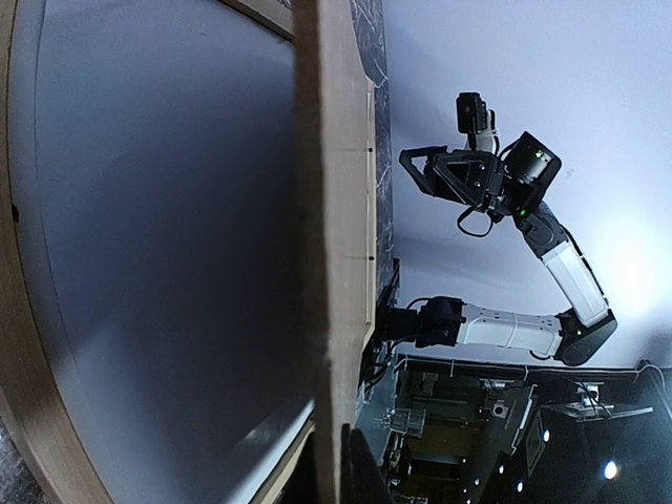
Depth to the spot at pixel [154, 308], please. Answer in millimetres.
135
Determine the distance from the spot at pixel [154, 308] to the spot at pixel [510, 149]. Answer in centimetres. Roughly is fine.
50
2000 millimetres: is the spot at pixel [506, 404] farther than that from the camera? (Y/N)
N
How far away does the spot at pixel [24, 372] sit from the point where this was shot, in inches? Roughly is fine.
3
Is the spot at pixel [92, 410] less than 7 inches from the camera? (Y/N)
Y
